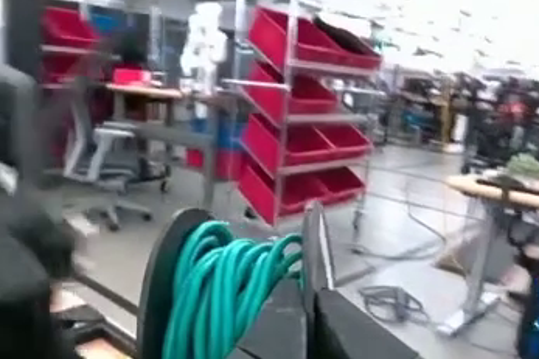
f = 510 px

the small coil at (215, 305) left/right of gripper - Left
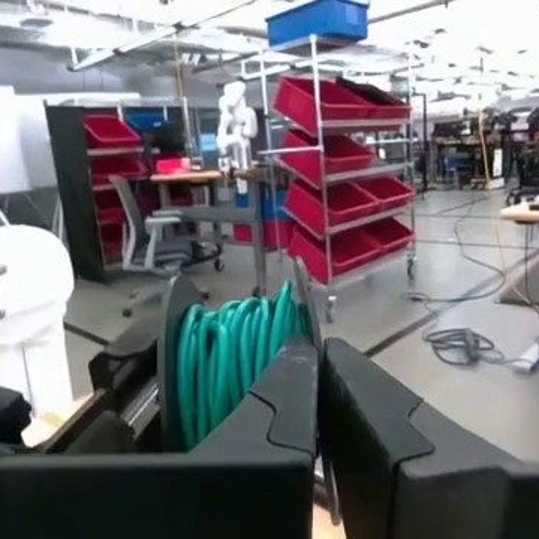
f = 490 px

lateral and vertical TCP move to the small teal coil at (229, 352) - Left by 0.8 in and up by 0.0 in
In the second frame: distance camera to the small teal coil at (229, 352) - 4.3 in
